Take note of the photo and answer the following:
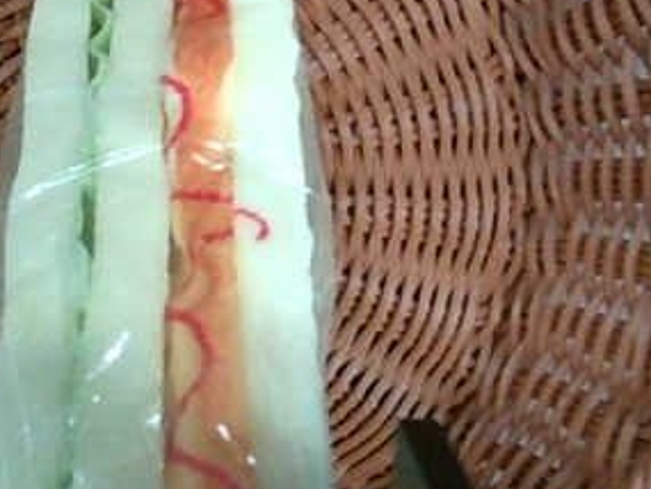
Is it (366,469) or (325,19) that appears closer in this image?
(325,19)

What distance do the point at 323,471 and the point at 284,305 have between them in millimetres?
26

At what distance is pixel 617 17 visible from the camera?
0.20m

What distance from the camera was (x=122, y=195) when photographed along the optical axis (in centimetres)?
14.4

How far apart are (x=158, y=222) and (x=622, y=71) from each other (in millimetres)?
115

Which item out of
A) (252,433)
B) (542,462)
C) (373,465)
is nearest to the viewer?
(252,433)

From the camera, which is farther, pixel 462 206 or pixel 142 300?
pixel 462 206

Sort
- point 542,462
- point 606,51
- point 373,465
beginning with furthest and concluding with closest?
1. point 373,465
2. point 542,462
3. point 606,51

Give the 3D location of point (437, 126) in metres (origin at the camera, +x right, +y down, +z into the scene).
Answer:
(0.027, -0.029, 0.222)

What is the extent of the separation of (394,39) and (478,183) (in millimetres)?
43

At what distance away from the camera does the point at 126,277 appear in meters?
0.14

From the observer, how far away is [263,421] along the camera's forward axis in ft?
0.44

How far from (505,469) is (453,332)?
35 mm

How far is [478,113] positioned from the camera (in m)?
0.22

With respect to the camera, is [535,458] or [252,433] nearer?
[252,433]

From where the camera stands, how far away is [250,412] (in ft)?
0.44

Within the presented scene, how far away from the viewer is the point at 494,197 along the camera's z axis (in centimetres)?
23.0

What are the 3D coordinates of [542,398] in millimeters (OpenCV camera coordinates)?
(52, 37, 228)

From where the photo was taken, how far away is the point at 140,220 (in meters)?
0.14

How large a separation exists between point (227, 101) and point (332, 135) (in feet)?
0.22

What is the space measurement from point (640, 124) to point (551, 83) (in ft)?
0.08

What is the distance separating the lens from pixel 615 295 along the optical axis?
0.21 metres

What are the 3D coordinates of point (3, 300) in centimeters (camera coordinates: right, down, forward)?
(-5.1, 0.9, 13.7)
